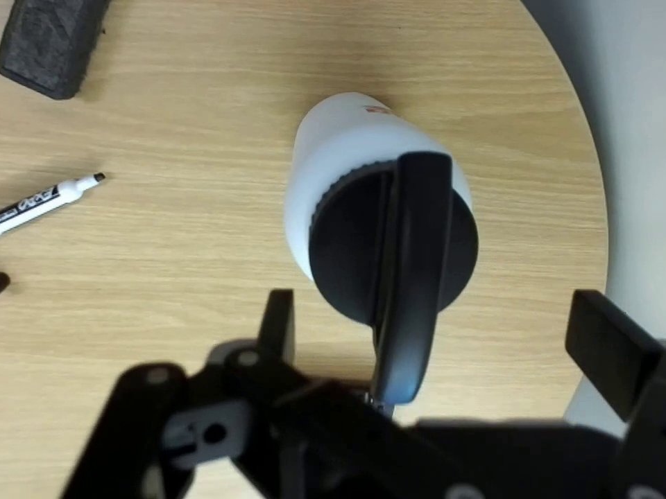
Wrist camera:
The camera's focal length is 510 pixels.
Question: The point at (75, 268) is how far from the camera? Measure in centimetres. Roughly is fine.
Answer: 45

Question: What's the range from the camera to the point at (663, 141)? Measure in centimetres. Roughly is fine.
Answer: 39

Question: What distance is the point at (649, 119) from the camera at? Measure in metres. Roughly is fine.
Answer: 0.40

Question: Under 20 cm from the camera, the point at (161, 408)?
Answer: Yes.

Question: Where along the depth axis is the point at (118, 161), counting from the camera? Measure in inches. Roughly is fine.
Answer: 17

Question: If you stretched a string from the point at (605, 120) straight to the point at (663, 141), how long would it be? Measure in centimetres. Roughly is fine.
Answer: 6

